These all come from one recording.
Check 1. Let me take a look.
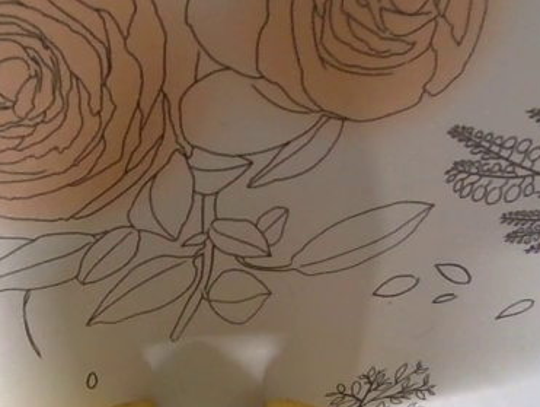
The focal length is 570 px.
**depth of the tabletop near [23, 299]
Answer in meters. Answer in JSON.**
{"result_m": 0.07}

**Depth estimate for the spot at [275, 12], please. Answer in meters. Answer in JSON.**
{"result_m": 0.06}

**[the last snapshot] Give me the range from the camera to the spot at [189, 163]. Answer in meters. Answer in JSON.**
{"result_m": 0.07}

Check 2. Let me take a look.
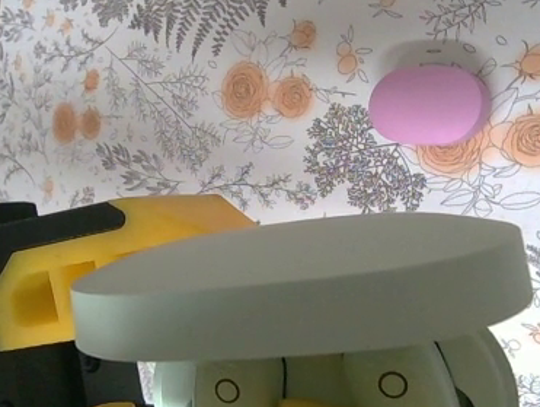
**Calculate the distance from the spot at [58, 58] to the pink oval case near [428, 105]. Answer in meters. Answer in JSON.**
{"result_m": 0.37}

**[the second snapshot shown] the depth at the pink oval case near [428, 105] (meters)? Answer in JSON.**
{"result_m": 0.30}

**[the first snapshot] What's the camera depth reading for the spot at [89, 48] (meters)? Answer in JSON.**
{"result_m": 0.06}

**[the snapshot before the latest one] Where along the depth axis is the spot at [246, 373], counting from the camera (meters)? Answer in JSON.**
{"result_m": 0.09}

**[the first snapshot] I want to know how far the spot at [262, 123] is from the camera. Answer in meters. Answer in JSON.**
{"result_m": 0.07}

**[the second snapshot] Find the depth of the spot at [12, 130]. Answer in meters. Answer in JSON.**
{"result_m": 0.58}

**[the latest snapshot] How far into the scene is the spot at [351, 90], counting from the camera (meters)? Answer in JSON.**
{"result_m": 0.36}

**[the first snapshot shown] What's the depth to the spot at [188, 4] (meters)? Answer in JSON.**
{"result_m": 0.06}

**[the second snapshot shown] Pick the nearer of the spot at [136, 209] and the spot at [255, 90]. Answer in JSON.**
{"result": "spot at [136, 209]"}

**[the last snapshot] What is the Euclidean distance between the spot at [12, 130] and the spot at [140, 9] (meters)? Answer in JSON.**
{"result_m": 0.22}

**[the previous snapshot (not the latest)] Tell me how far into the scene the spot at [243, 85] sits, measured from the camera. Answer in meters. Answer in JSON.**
{"result_m": 0.07}

